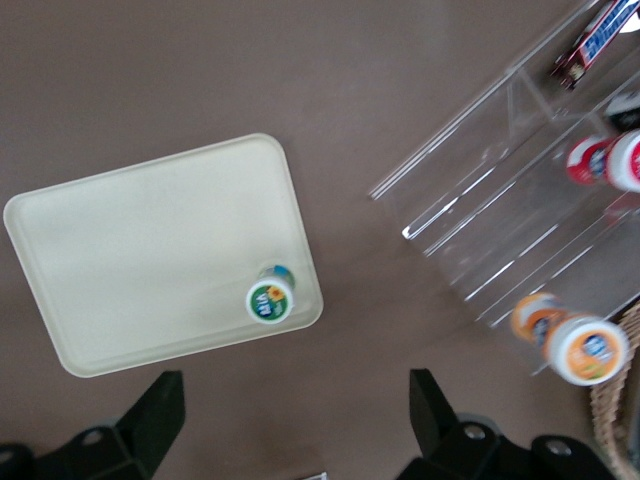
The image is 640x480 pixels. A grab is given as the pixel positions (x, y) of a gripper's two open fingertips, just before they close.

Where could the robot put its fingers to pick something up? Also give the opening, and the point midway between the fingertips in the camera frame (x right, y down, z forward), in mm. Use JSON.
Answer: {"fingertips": [[244, 282], [300, 305]], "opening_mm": 75, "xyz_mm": [-64, 66, 478]}

